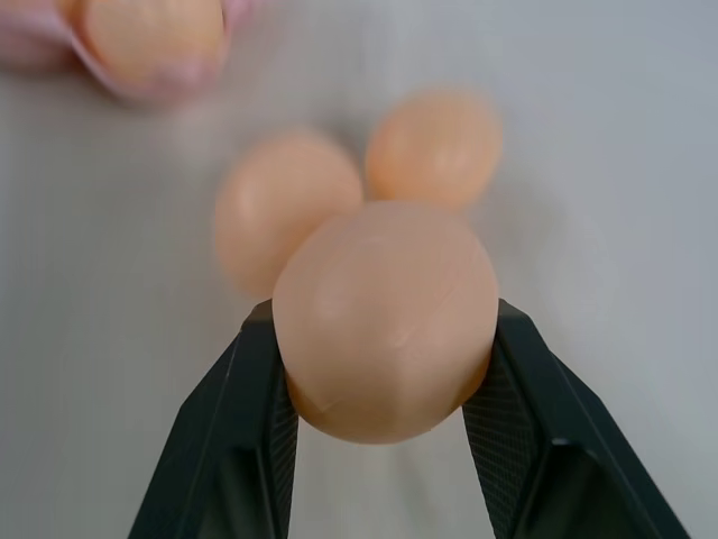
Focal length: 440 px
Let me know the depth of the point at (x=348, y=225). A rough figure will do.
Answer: Roughly 74 mm.
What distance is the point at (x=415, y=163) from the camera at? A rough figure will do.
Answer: Roughly 130 mm from the viewpoint.
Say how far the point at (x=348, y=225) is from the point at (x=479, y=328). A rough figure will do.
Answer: ~27 mm
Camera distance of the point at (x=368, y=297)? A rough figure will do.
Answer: I'd estimate 66 mm.
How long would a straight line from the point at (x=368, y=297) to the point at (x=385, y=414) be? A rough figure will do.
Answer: About 18 mm, straight-line.
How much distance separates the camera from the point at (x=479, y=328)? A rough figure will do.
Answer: Approximately 70 mm.
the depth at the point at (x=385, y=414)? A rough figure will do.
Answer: It's roughly 67 mm from the lens.
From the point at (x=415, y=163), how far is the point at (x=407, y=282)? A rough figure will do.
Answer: About 72 mm.
